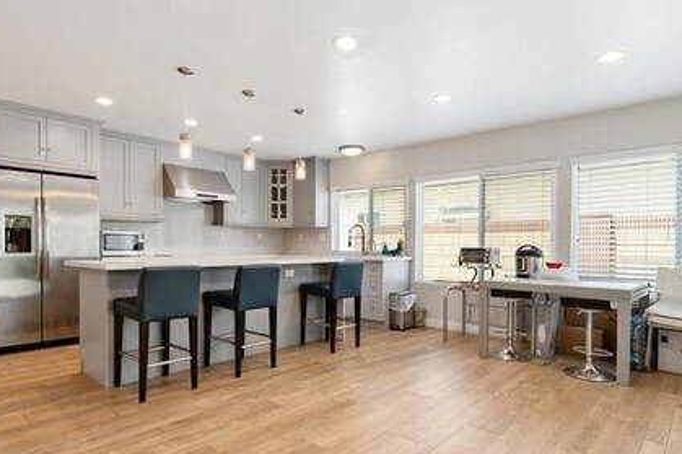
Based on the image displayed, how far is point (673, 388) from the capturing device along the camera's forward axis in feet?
10.2

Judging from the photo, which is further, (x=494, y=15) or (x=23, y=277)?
(x=23, y=277)

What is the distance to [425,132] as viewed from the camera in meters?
5.27

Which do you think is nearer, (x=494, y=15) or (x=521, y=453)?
(x=521, y=453)

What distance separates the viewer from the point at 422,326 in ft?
18.4

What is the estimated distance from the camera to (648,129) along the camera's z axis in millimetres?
4085

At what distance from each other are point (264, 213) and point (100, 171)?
2.48 metres

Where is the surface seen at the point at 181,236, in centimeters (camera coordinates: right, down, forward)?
(-236, 17, 630)

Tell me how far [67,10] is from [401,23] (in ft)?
6.51

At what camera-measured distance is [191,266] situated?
3130 mm

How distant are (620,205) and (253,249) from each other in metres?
5.20

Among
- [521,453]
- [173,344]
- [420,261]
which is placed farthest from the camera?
[420,261]

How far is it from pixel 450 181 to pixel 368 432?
3891 mm

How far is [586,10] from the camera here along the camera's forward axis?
253 cm

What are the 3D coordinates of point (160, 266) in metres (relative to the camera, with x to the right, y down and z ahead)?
(-1.30, 0.29, 3.04)

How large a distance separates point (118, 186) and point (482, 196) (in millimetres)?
4578

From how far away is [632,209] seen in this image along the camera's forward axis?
4.23 m

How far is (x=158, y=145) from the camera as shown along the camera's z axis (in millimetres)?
5845

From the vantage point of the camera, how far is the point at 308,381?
3.29 metres

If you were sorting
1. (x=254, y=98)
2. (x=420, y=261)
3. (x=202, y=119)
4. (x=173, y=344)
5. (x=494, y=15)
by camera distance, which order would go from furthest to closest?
(x=420, y=261)
(x=202, y=119)
(x=254, y=98)
(x=173, y=344)
(x=494, y=15)

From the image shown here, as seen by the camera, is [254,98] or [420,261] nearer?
[254,98]

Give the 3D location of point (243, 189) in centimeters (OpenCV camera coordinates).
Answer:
(-154, -57, 675)

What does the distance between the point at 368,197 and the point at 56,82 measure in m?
4.09
